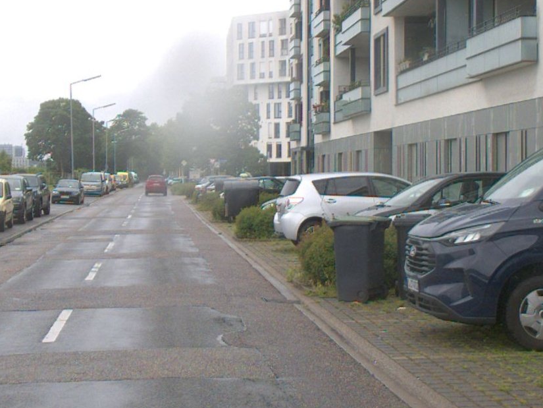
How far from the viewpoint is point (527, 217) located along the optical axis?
9.83m

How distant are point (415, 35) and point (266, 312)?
127 feet

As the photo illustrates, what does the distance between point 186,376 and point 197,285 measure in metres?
7.33

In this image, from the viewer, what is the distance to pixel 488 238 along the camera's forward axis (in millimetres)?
9610

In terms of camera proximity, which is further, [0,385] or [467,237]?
[467,237]

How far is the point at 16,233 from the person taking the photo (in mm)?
32405

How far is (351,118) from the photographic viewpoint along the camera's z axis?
5517 cm

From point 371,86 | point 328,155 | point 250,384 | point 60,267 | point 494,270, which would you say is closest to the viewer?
point 250,384

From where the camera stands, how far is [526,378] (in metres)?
8.57

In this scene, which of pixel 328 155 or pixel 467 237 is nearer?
pixel 467 237

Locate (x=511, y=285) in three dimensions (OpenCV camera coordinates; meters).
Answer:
(2.20, 0.71, 10.04)

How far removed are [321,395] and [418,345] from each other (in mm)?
2729

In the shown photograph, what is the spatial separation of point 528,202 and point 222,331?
3.28 meters

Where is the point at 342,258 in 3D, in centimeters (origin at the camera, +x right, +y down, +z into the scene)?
(92, 67, 1394)

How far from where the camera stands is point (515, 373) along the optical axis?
8890 mm

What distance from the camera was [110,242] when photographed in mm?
27112

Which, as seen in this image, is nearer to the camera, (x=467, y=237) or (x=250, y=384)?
(x=250, y=384)

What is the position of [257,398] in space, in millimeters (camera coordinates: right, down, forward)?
(-102, 1301, 7537)

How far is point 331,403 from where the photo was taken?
24.7 ft

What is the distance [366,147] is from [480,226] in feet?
138

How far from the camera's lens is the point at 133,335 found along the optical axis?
10584 mm

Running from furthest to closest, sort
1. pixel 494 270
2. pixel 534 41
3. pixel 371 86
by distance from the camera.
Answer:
pixel 371 86 > pixel 534 41 > pixel 494 270

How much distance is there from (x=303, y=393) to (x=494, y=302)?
107 inches
